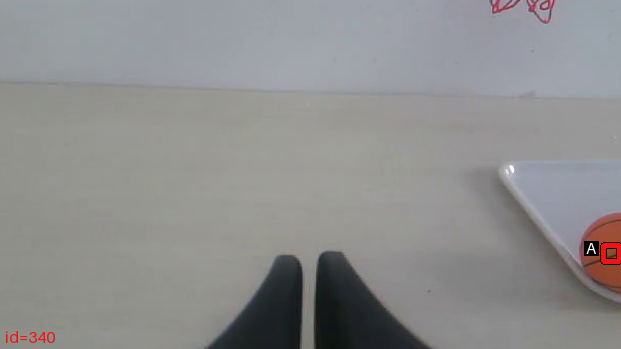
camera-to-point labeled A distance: 382 millimeters
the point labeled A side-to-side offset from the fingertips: 223 millimeters to the right
